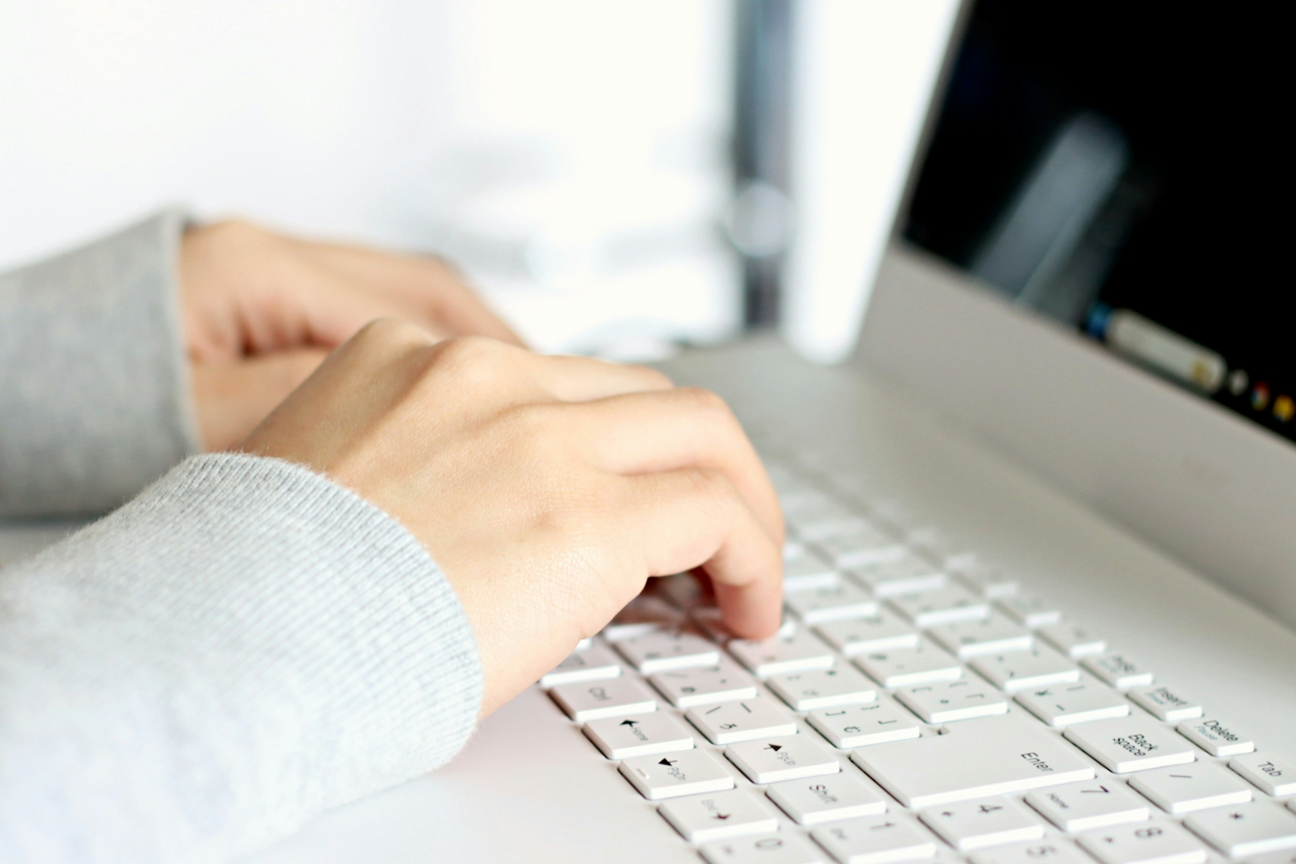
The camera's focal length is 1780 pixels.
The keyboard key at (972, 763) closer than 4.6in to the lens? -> Nope.
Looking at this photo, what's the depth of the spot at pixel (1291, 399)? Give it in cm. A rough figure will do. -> 28cm.
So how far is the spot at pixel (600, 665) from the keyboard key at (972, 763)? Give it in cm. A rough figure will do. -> 6cm.
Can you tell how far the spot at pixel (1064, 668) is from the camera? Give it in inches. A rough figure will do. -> 10in.
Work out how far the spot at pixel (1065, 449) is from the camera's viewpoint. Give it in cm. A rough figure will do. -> 32cm.
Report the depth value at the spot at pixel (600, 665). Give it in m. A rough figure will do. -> 0.26m.
